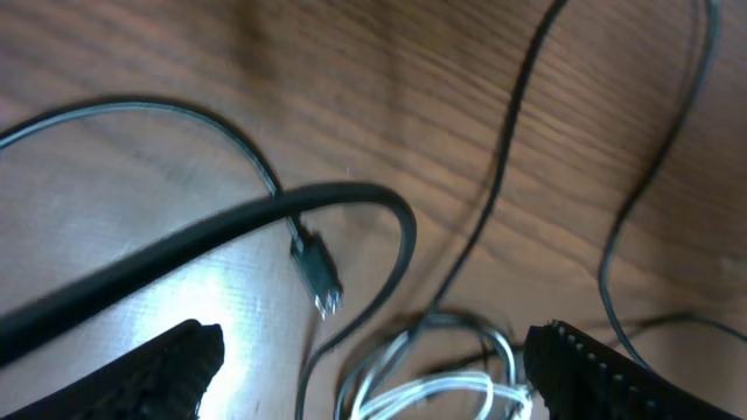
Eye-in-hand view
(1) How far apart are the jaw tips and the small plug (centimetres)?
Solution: The gap is 9.9 cm.
